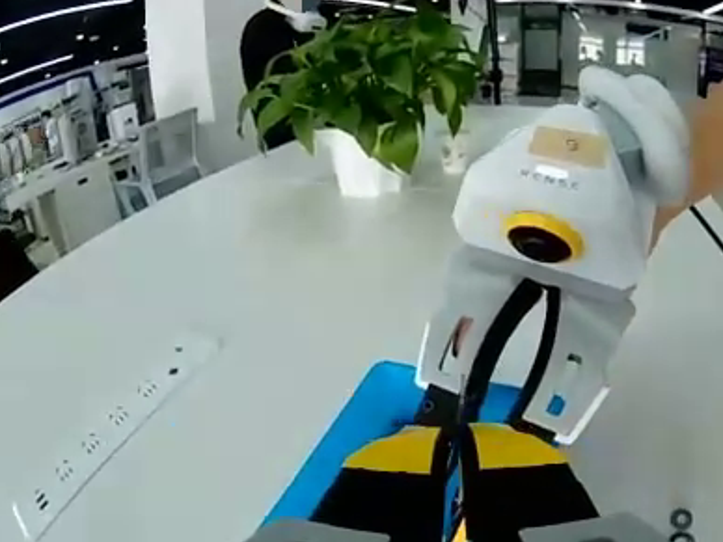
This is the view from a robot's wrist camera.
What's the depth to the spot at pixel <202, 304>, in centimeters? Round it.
It's about 45 cm away.
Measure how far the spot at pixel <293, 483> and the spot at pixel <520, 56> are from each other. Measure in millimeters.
They're about 6110 mm apart.
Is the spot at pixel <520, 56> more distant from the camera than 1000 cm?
no
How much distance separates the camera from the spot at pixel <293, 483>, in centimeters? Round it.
Around 18 cm.
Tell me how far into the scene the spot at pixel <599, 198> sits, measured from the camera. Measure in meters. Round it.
Looks like 0.10 m.
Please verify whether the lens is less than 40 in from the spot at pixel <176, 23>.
no
